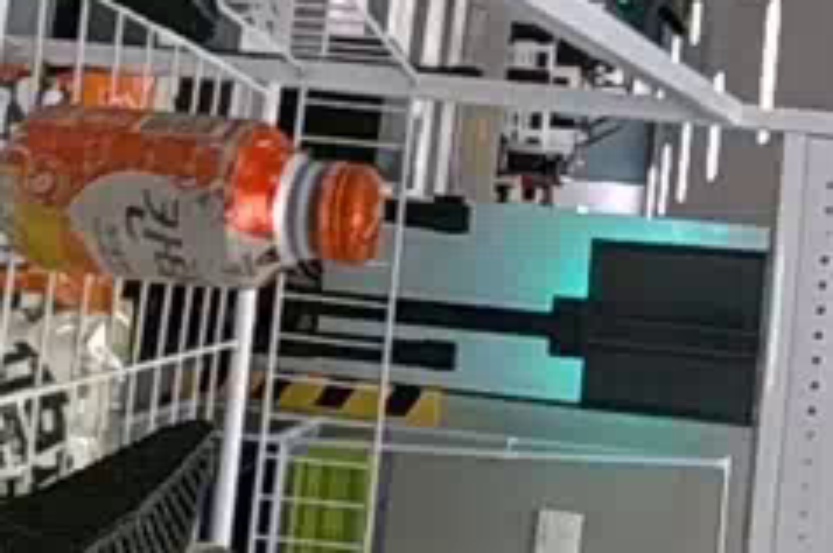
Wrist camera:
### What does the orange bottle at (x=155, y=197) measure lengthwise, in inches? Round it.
Estimated 5 in.

